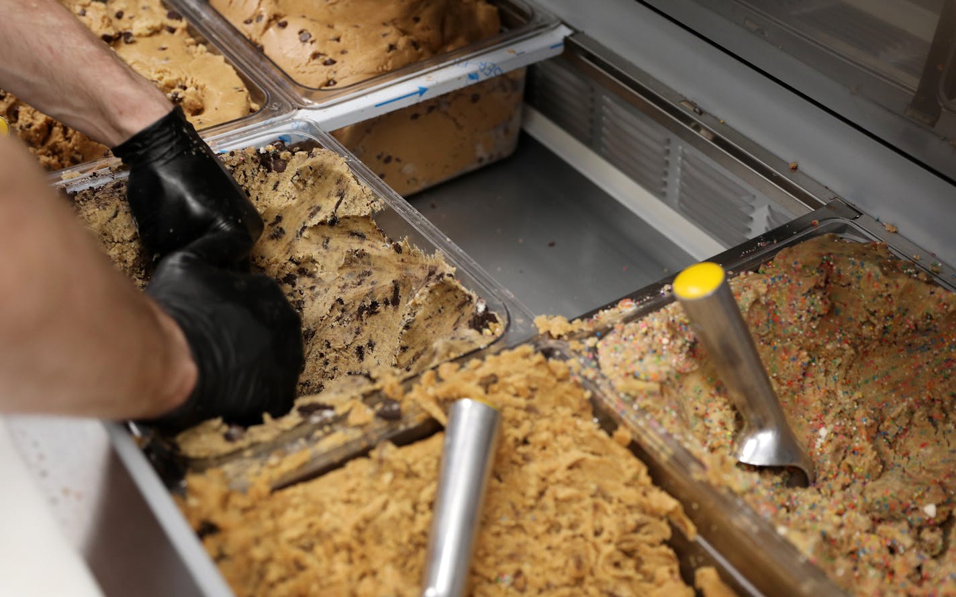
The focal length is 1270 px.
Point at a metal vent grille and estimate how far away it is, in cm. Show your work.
Location: (653, 156)
Endpoints: (531, 74), (766, 231)
Span in pixels = √((766 - 531)² + (231 - 74)²) = 283 px
True span ≈ 27.7 cm
Depth = focal length × true span / span in pixels = 1270 × 27.7 / 283 = 124.3 cm
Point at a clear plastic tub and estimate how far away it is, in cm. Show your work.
Location: (387, 220)
Endpoints: (81, 174), (529, 315)
Span in pixels = √((529 - 81)² + (315 - 174)²) = 470 px
True span ≈ 39.0 cm
Depth = focal length × true span / span in pixels = 1270 × 39.0 / 470 = 105.4 cm
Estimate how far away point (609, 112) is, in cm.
128.0
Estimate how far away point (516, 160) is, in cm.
139.9
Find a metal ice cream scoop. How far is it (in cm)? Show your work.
Location: (739, 369)
Endpoints: (691, 266), (809, 482)
Span in pixels = √((809 - 691)² + (482 - 266)²) = 246 px
True span ≈ 17.3 cm
Depth = focal length × true span / span in pixels = 1270 × 17.3 / 246 = 89.3 cm
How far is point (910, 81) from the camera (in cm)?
93.9
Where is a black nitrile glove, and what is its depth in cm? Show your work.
Location: (230, 340)
Endpoints: (188, 249), (261, 419)
Span in pixels = √((261 - 188)² + (419 - 249)²) = 185 px
True span ≈ 13.0 cm
Depth = focal length × true span / span in pixels = 1270 × 13.0 / 185 = 89.2 cm
